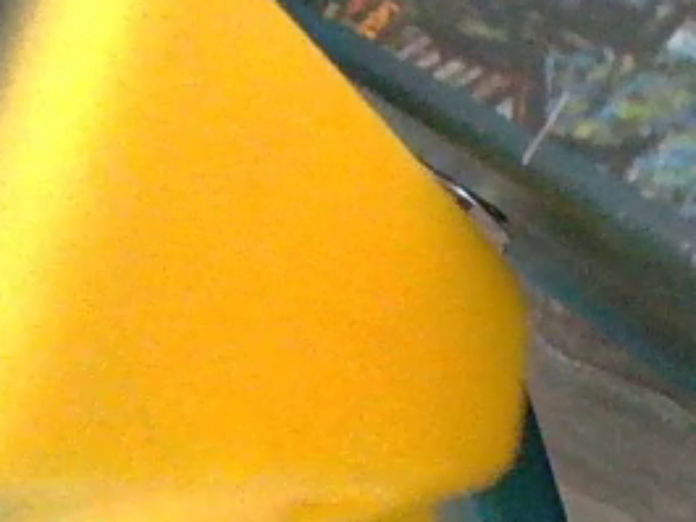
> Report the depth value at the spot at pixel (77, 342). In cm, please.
4.6 centimeters.
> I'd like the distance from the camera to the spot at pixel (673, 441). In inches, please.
5.0 inches.
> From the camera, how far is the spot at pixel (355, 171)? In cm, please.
6.1 centimeters.
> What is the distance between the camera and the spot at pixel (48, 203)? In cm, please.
4.7 centimeters.
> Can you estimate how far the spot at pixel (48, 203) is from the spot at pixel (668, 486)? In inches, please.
3.9 inches.
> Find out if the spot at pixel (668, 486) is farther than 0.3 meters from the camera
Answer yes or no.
No.
